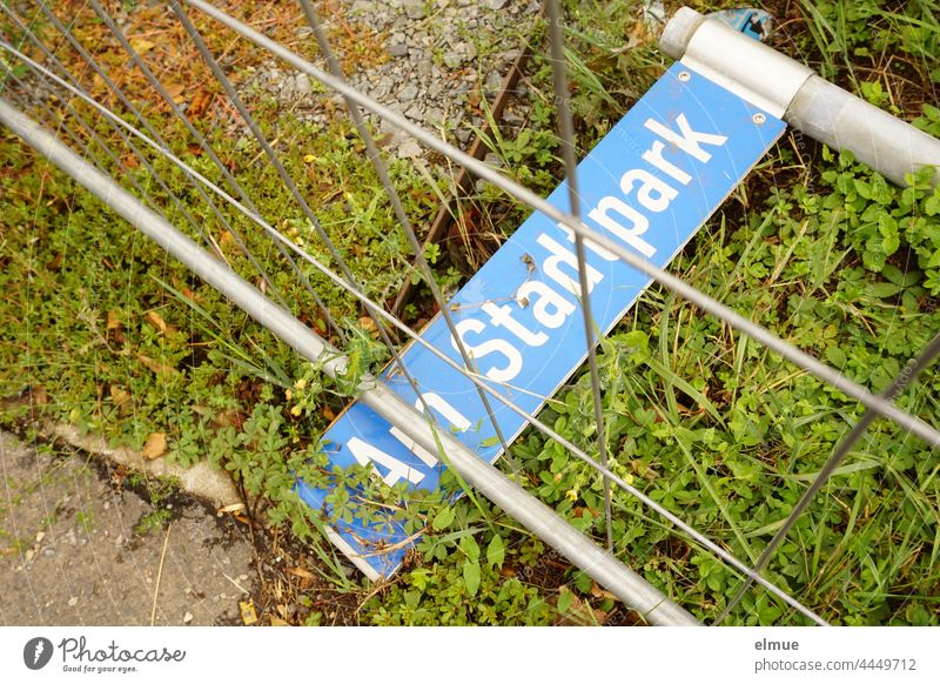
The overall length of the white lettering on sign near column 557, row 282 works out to 2 ft.
